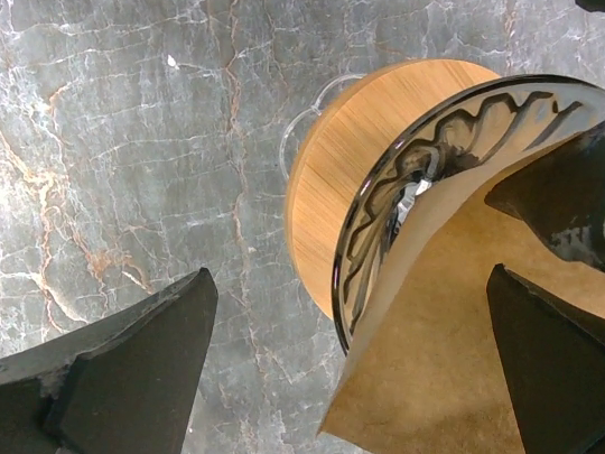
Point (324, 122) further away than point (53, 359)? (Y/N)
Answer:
Y
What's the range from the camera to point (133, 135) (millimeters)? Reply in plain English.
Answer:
240 mm or so.
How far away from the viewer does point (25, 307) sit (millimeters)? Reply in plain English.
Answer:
It's 253 mm away.
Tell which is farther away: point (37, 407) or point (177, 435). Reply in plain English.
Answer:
That would be point (177, 435).
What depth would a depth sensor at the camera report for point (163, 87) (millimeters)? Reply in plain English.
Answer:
It's 237 mm away.
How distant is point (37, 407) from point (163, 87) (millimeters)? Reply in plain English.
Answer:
Straight line: 191 mm.
